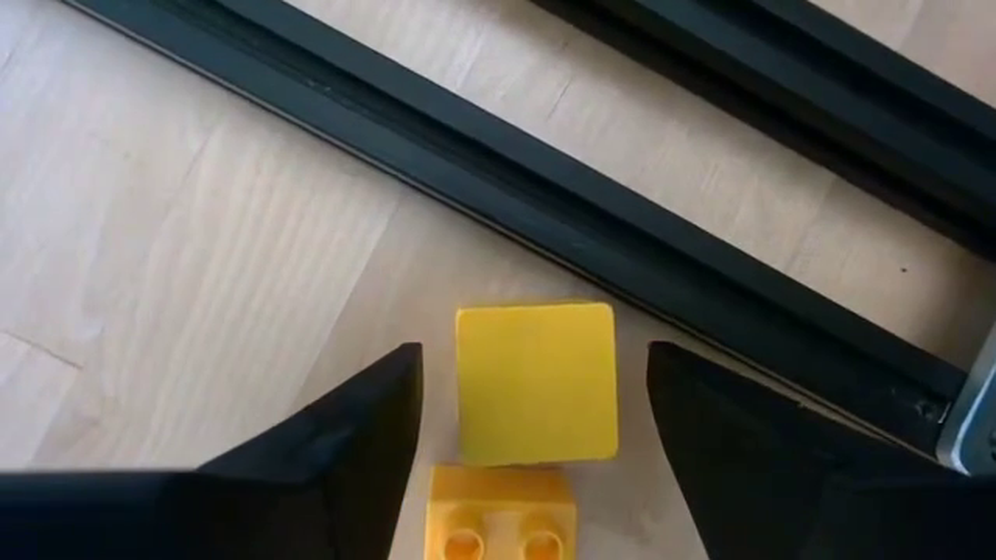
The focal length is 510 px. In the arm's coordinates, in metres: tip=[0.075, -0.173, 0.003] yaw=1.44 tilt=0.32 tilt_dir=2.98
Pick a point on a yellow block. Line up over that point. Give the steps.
Yellow block: at (537, 349)
Going straight down, the gripper lands at: (548, 366)
Gap right in the picture ≈ -0.004 m
Gap up in the picture ≈ 0.008 m
Picture right, in the arm's axes = (cos(yaw), sin(yaw)) = (cos(1.44), sin(1.44)) = (0.130, 0.991)
Picture up, in the arm's axes = (-sin(yaw), cos(yaw)) = (-0.991, 0.130)
Move = gap right × picture right + gap up × picture up = -0.004 × (0.130, 0.991) + 0.008 × (-0.991, 0.130) = (-0.008, -0.003) m
New position = tip + move = (0.075, -0.173) + (-0.008, -0.003) = (0.067, -0.176) m
Length of the move = √((-0.008)² + (-0.003)²) = 0.009 m
Lined up before the move (within 0.02 m)? 0.009 < 0.02, so yes
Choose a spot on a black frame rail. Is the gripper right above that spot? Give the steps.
Black frame rail: at (257, 45)
Going straight down, the gripper lands at: (548, 366)
Gap right in the picture ≈ -0.063 m
Gap up in the picture ≈ 0.069 m
Picture right, in the arm's axes = (cos(yaw), sin(yaw)) = (cos(1.44), sin(1.44)) = (0.130, 0.991)
Picture up, in the arm's axes = (-sin(yaw), cos(yaw)) = (-0.991, 0.130)
Move = gap right × picture right + gap up × picture up = -0.063 × (0.130, 0.991) + 0.069 × (-0.991, 0.130) = (-0.077, -0.053) m
New position = tip + move = (0.075, -0.173) + (-0.077, -0.053) = (-0.002, -0.226) m
Length of the move = √((-0.077)² + (-0.053)²) = 0.093 m
Lined up (within 0.02 m)? 0.093 ≥ 0.02, so no
